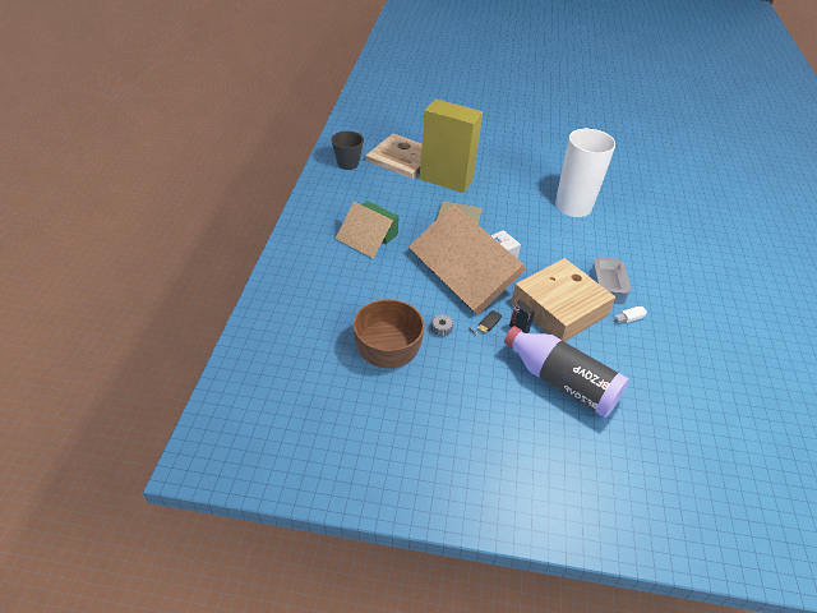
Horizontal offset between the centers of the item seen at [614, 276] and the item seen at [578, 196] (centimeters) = 22.3
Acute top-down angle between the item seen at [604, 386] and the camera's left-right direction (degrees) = 39
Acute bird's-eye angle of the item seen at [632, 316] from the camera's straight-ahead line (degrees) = 64
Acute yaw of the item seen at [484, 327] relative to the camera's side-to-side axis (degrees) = 53
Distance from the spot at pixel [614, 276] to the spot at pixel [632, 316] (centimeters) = 9.8
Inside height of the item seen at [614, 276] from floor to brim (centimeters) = 1.8
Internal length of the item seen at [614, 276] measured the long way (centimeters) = 6.8
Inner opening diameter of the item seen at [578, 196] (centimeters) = 7.7
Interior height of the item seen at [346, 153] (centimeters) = 5.4
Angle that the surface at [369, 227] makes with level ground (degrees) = 44
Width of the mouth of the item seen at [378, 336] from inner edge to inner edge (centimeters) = 9.7
